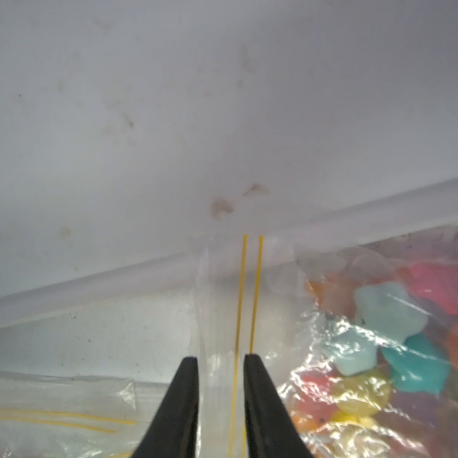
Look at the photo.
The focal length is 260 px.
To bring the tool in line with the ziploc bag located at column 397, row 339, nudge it right.
